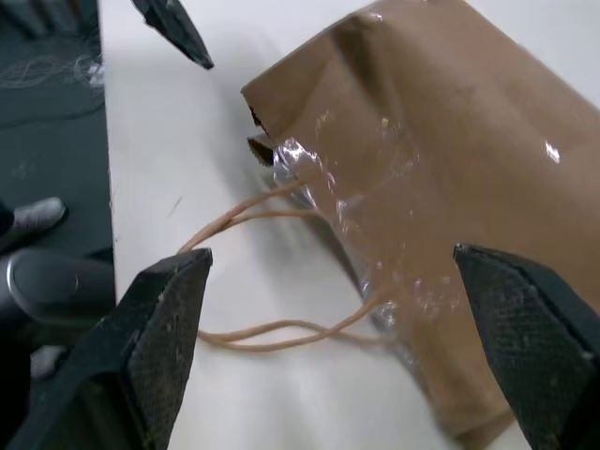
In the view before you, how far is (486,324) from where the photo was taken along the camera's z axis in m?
0.09

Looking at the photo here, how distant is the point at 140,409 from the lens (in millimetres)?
60

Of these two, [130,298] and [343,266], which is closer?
[130,298]

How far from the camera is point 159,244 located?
0.25 meters

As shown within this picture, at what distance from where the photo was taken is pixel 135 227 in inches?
10.10

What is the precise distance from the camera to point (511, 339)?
77 millimetres

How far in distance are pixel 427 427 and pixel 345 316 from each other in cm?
6.9

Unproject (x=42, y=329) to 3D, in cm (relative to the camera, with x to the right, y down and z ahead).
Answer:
(-24.1, 10.1, 35.0)

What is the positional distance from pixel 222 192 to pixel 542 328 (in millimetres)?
230

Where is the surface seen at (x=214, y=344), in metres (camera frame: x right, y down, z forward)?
(-0.046, 0.068, 0.208)

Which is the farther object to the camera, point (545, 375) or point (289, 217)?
point (289, 217)

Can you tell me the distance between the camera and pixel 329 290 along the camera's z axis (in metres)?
0.23

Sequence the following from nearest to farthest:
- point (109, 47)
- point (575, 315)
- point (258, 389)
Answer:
point (575, 315) → point (258, 389) → point (109, 47)

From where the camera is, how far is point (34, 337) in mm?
352

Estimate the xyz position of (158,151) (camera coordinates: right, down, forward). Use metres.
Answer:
(-0.110, -0.058, 0.298)

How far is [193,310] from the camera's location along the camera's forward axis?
87 mm

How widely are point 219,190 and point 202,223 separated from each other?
1.18 inches

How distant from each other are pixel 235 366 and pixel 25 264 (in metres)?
0.28

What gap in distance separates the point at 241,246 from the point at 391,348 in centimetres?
11.1

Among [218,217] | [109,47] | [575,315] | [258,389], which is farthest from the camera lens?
[109,47]

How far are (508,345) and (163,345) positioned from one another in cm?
7.0

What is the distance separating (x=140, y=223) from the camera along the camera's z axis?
0.846 ft

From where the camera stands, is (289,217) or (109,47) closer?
(289,217)
